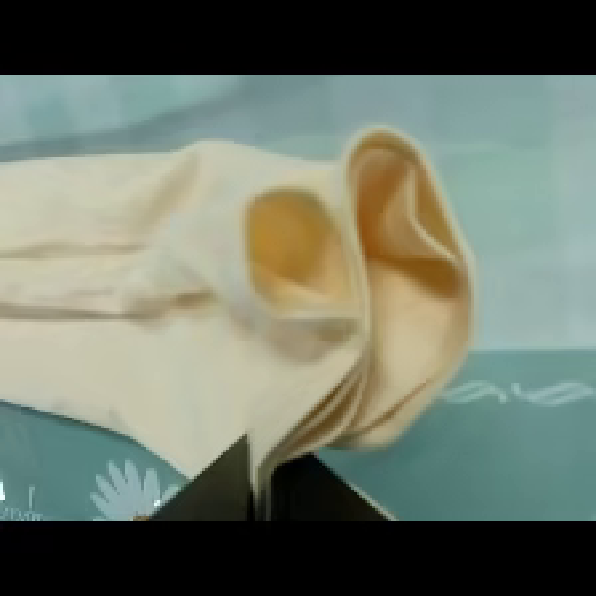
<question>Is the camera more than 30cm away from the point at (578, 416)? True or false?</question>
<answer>false</answer>
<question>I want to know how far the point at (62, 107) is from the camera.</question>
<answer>34.3cm</answer>
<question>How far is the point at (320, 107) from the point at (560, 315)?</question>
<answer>12.5cm</answer>
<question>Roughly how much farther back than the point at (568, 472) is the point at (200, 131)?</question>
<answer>5.7cm</answer>
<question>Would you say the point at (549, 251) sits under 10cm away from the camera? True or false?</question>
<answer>false</answer>
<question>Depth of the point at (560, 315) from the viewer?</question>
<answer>22.1cm</answer>
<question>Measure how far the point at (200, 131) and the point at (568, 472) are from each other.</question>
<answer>21.8cm</answer>
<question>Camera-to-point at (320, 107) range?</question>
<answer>25.3cm</answer>
